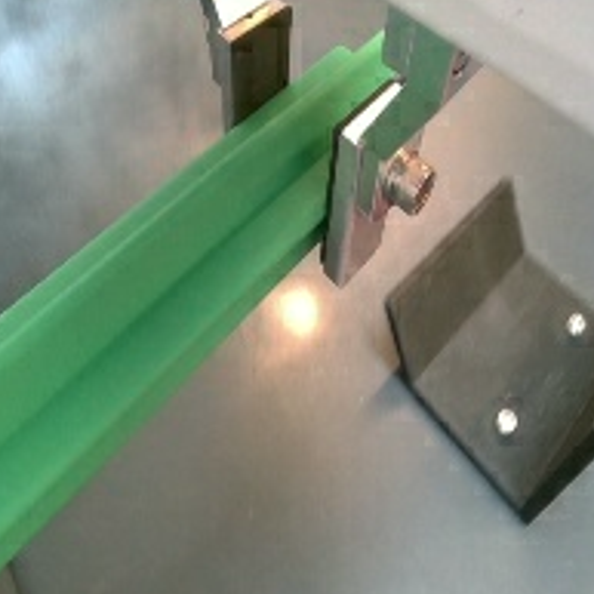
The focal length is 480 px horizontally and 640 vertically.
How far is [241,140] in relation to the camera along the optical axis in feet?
0.42

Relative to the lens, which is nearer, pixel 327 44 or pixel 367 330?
pixel 367 330

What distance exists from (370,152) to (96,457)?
8.3 cm

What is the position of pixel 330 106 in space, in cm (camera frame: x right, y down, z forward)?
(1.0, -4.3, 14.6)

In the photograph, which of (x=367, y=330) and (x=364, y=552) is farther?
(x=367, y=330)

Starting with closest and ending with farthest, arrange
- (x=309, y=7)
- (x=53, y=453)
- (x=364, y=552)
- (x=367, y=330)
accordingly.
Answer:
(x=53, y=453) < (x=364, y=552) < (x=367, y=330) < (x=309, y=7)

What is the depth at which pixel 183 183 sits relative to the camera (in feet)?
0.39

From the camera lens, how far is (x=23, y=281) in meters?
0.26

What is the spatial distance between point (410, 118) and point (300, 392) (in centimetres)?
17.7

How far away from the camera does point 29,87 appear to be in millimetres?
262

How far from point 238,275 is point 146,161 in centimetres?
20.2

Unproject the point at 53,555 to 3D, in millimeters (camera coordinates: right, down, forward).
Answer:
(-117, 93, 222)

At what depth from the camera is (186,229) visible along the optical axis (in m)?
0.12

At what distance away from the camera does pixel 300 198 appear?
0.442 ft

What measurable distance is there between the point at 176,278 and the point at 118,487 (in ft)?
0.51

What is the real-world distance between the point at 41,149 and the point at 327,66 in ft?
0.62

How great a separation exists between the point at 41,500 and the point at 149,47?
253 millimetres

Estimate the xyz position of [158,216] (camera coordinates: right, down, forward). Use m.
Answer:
(-0.033, -0.014, 0.114)

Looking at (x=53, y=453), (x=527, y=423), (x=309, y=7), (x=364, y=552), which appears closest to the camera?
(x=53, y=453)

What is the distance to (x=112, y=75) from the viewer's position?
0.29 meters

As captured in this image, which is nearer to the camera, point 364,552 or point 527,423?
point 364,552

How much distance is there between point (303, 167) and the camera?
13.8 cm

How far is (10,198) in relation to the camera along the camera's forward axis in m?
0.26
